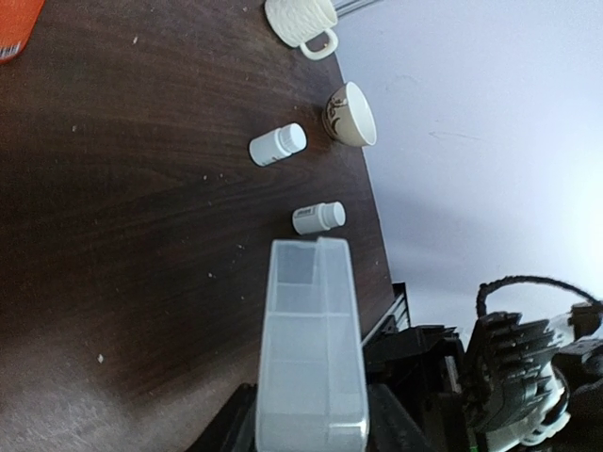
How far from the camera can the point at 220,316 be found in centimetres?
27.0

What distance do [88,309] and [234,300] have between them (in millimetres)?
140

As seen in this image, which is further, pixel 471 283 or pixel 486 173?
pixel 471 283

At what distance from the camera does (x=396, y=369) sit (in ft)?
0.54

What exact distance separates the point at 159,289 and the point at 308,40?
18.25 inches

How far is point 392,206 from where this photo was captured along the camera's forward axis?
28.09 inches

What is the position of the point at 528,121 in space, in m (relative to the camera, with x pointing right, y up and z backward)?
(0.459, 0.242, -0.531)

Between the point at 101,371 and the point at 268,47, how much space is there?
453 millimetres

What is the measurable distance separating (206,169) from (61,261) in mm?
160

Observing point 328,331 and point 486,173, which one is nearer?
point 328,331

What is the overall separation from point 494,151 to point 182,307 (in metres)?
0.65

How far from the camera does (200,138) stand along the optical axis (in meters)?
0.28

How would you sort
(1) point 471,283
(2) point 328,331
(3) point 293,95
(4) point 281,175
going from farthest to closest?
1. (1) point 471,283
2. (3) point 293,95
3. (4) point 281,175
4. (2) point 328,331

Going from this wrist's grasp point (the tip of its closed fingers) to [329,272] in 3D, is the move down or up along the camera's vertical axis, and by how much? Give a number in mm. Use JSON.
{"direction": "up", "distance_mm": 39}

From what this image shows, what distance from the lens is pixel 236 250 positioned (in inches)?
11.93

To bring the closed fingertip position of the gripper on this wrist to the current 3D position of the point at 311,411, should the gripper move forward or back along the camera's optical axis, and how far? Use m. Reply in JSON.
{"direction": "back", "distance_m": 0.017}

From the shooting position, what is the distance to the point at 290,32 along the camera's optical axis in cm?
43.3

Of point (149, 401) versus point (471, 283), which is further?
point (471, 283)

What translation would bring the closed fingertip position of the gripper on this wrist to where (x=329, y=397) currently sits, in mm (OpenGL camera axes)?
(4, 8, 13)

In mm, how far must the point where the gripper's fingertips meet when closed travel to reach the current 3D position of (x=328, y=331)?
23

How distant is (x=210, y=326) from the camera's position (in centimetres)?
25.8

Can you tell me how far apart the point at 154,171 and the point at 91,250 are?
0.282 ft

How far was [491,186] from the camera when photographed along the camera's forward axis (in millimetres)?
597

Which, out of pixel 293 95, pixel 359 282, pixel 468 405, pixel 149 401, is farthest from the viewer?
pixel 359 282

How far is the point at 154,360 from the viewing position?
20.6cm

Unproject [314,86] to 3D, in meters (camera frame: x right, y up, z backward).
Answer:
(0.007, 0.266, -0.522)

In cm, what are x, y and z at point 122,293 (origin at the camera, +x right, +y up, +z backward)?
(-13.3, -4.1, -19.5)
